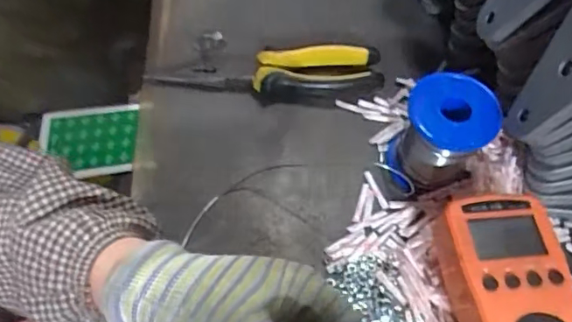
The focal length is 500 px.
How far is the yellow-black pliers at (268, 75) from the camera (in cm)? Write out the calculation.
Edge pixels: (145, 81), (381, 58)
Physical size across the line of sight ≈ 19.4 cm
Apparent size = √((381 - 145)² + (81 - 58)²) = 237 px
Depth = focal length · physical size / apparent size = 500 · 19.4 / 237 = 40.9 cm
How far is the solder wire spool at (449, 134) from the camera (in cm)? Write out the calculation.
Edge pixels: (437, 72), (437, 188)
Physical size across the line of sight ≈ 8.3 cm
Apparent size = 188 - 72 = 116 px
Depth = focal length · physical size / apparent size = 500 · 8.3 / 116 = 35.8 cm
